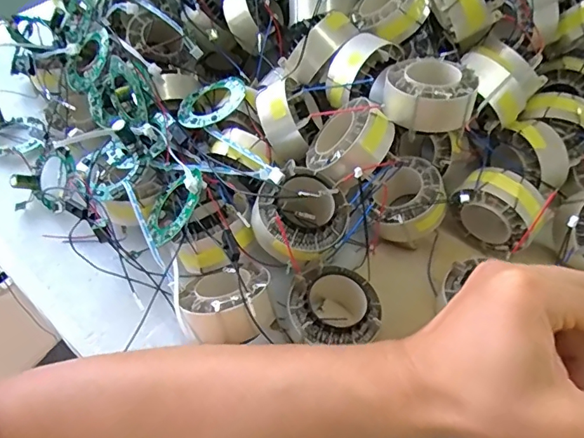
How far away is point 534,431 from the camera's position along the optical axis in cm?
21.4

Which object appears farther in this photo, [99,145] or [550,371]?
[99,145]

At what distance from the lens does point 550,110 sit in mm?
423

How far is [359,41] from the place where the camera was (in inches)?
15.04

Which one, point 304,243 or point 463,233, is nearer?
point 304,243

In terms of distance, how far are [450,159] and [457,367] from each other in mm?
214

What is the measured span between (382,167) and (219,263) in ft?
0.46

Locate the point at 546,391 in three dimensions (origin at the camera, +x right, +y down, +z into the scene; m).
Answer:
(0.112, 0.076, 0.216)

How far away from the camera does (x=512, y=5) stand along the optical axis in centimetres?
44.4

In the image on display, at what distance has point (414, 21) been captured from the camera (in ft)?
1.31

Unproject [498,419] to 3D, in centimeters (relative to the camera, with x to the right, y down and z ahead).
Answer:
(9.3, 9.0, 22.0)

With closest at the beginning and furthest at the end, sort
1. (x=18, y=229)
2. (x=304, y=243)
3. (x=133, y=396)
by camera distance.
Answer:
(x=133, y=396) → (x=304, y=243) → (x=18, y=229)

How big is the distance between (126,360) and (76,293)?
0.13 metres

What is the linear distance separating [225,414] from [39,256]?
0.782 ft

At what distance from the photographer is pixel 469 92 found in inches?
13.47

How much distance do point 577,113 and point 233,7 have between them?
0.33 m

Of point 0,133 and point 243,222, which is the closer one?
point 243,222

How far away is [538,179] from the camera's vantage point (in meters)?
0.40

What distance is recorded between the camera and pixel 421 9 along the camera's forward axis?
403mm

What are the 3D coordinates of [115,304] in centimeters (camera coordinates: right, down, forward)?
(-13.8, 6.7, 36.4)

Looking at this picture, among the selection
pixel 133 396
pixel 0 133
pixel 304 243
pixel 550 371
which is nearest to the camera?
pixel 550 371

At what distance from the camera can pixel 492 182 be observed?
36.3 centimetres
